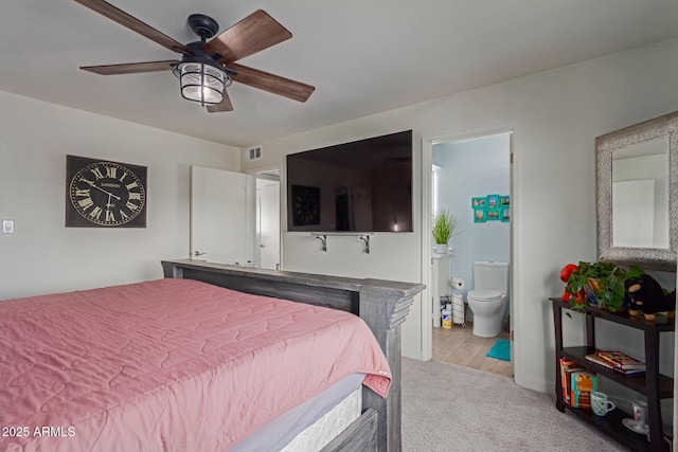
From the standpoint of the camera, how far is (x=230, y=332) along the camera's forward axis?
1.16m

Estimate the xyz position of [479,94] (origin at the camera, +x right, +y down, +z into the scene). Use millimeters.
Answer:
(1163, -1089, 2650)

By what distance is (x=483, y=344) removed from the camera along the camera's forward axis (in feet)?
11.0

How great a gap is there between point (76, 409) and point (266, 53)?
6.88 feet

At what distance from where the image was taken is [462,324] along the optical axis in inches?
159

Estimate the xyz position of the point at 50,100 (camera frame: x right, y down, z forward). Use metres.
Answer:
(-2.54, -1.11, 2.82)

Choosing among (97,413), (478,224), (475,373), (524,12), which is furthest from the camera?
(478,224)

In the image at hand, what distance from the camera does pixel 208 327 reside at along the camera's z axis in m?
1.23

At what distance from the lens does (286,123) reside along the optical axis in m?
3.50

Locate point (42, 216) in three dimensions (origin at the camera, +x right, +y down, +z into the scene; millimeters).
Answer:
(-2650, -85, 2861)

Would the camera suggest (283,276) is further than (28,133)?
No

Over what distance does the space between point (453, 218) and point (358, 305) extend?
129 inches

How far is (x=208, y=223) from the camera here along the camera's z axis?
3.98 m

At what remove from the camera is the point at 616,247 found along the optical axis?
2006 mm

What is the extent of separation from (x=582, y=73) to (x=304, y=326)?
8.32ft

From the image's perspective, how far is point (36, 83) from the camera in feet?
8.16

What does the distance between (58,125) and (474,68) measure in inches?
142

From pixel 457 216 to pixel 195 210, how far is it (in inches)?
134

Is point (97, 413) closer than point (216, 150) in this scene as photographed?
Yes

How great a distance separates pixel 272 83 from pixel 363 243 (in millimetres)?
1880

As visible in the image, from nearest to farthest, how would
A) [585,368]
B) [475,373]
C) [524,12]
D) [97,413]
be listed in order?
[97,413] < [524,12] < [585,368] < [475,373]

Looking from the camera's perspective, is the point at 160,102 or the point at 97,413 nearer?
the point at 97,413

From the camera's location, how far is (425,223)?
2947 mm
